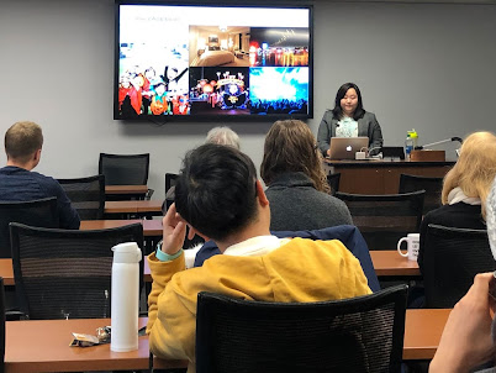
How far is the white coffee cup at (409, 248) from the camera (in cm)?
324.6
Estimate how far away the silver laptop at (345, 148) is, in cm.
688.7
